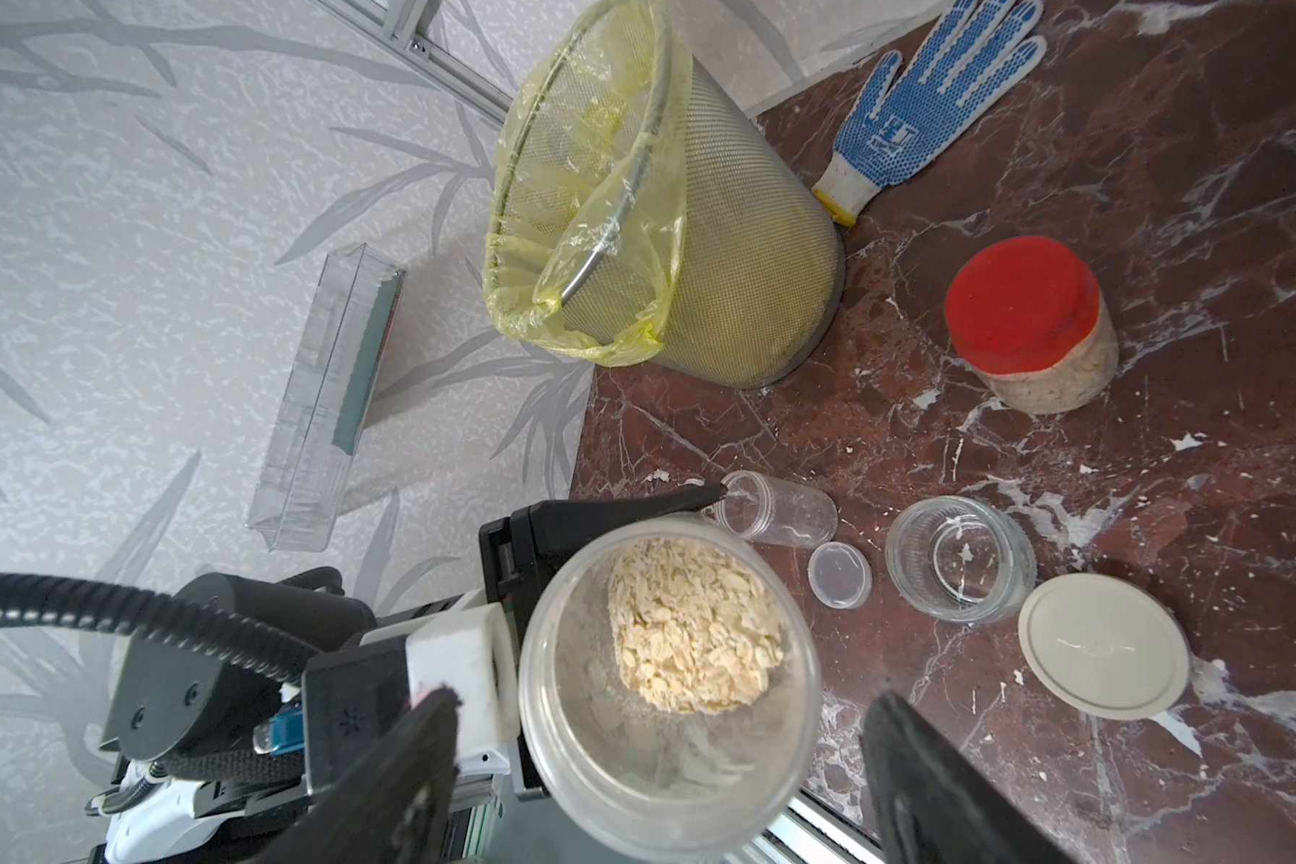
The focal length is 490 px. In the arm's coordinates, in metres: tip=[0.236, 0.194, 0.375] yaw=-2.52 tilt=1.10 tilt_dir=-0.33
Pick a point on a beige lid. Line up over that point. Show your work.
Beige lid: pixel (1106, 650)
Where the gripper would land: (814, 689)
Error right in the picture ~ 0.018 m
Error up in the picture ~ 0.002 m
Picture right, in the arm's axes = (cos(yaw), sin(yaw)) = (cos(-2.52), sin(-2.52)) = (-0.813, -0.582)
Picture up, in the arm's axes = (-sin(yaw), cos(yaw)) = (0.582, -0.813)
Move = error right * picture right + error up * picture up = 0.018 * (-0.813, -0.582) + 0.002 * (0.582, -0.813) = (-0.013, -0.012) m
Goal = tip + move = (0.236, 0.194) + (-0.013, -0.012) = (0.223, 0.182) m
Length of the move = sqrt((-0.013)**2 + (-0.012)**2) = 0.018 m
Already lined up (within 0.02 m)? 0.018 < 0.02, so yes
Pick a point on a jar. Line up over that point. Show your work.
Jar: pixel (1029, 320)
Where the gripper would land: (814, 689)
Error right in the picture ~ 0.038 m
Error up in the picture ~ 0.161 m
Picture right, in the arm's axes = (cos(yaw), sin(yaw)) = (cos(-2.52), sin(-2.52)) = (-0.813, -0.582)
Picture up, in the arm's axes = (-sin(yaw), cos(yaw)) = (0.582, -0.813)
Move = error right * picture right + error up * picture up = 0.038 * (-0.813, -0.582) + 0.161 * (0.582, -0.813) = (0.063, -0.153) m
Goal = tip + move = (0.236, 0.194) + (0.063, -0.153) = (0.299, 0.041) m
Length of the move = sqrt(0.063**2 + (-0.153)**2) = 0.165 m
Already lined up (within 0.02 m)? 0.165 >= 0.02, so no
